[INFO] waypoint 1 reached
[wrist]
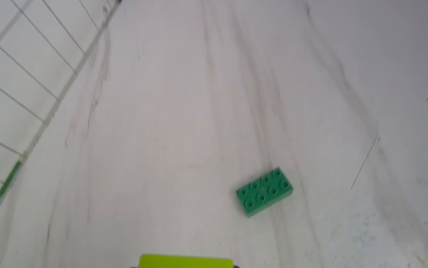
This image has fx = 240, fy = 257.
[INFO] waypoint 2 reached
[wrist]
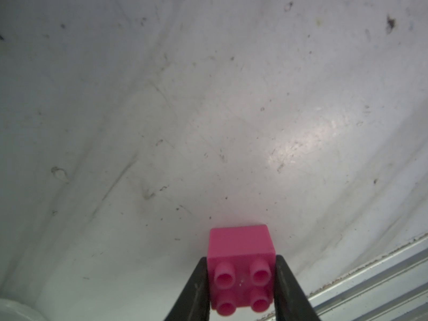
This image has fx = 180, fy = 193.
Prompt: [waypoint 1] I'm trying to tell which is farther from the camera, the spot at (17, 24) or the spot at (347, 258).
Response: the spot at (17, 24)

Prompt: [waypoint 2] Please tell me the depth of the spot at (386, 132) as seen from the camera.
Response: 78 millimetres

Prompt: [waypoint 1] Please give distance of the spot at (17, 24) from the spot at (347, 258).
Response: 607 millimetres

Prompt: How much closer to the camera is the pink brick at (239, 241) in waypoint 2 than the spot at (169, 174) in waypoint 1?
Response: 260 millimetres

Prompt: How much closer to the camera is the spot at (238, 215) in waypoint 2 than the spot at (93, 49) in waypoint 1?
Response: 417 millimetres

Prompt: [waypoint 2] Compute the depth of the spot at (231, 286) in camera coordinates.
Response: 77 millimetres

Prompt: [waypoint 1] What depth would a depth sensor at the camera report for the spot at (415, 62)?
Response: 381 millimetres

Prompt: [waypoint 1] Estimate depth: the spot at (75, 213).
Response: 334 millimetres

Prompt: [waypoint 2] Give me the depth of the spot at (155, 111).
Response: 80 millimetres

